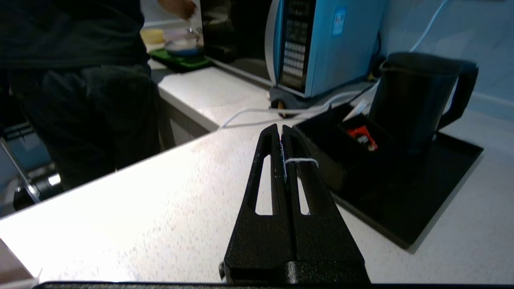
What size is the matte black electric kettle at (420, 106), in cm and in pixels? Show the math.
Actual size ≈ 18.0 cm
Edge pixels: (409, 151), (433, 55)
Apparent size = √((433 - 409)² + (151 - 55)²) = 99 px
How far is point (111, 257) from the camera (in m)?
0.344
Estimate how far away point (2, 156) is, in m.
1.321
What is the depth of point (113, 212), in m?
0.404
